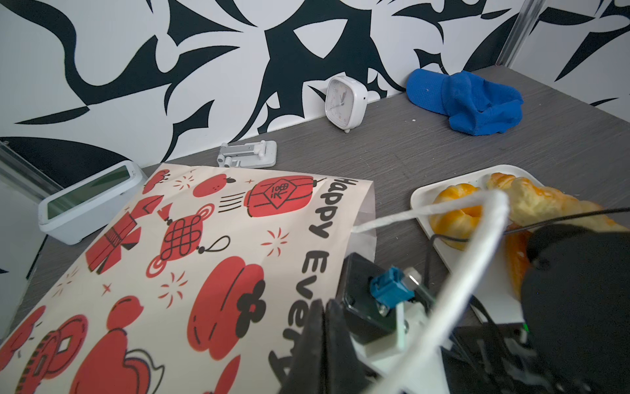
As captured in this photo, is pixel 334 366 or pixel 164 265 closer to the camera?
pixel 334 366

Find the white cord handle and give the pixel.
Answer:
[484,239]

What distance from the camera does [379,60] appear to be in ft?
1.765

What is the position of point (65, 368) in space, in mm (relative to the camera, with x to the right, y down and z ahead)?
(-158, 103, 135)

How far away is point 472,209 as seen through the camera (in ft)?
1.004

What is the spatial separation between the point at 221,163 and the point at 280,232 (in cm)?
33.1

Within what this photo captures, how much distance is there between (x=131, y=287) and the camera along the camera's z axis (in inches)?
6.26

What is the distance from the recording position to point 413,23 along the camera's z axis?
514mm

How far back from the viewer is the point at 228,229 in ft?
0.553

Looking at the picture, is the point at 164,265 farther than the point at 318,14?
No

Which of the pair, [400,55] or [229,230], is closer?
[229,230]

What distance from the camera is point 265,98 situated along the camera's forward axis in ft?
1.613

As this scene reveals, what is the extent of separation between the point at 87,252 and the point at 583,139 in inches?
30.77

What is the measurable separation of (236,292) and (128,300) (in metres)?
0.089

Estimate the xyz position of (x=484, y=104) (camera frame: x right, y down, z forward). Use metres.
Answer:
(0.374, -0.182, 0.512)

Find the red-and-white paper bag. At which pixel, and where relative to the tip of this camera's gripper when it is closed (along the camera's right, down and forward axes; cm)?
[190, 252], offset (-9.9, -0.6, 7.0)

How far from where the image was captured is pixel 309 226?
0.146 meters

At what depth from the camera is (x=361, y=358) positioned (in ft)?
0.385

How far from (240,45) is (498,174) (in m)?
0.502
